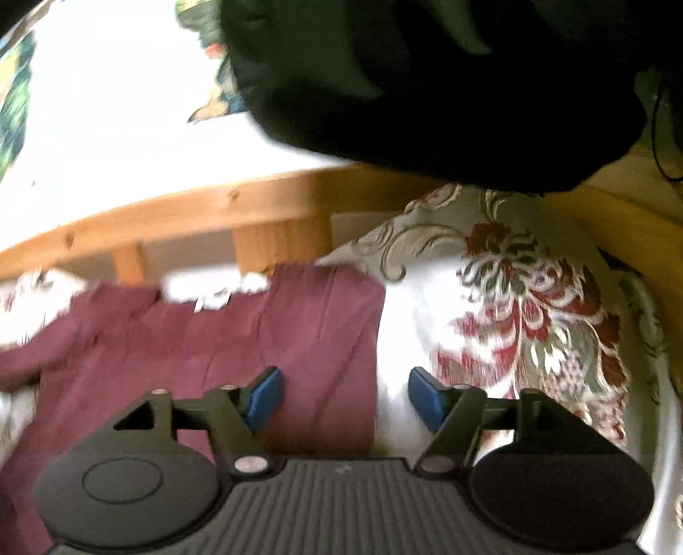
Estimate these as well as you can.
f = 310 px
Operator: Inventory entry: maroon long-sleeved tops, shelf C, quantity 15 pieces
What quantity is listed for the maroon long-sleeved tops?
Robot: 15 pieces
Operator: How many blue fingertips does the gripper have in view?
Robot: There are two blue fingertips.
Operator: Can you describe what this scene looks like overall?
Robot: A maroon piece of clothing lies in front of a wooden rail, next to pale fabric with a red and green floral pattern. A white surface with colourful pictures is behind the rail, and a large dark shape covers part of the top. A black gripper reaches in from the bottom.
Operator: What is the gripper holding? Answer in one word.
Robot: Nothing
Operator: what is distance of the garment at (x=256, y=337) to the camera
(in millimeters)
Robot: 239
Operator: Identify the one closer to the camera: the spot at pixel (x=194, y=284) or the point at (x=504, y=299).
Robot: point at (x=504, y=299)
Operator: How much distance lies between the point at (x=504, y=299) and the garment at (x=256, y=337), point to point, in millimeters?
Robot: 179
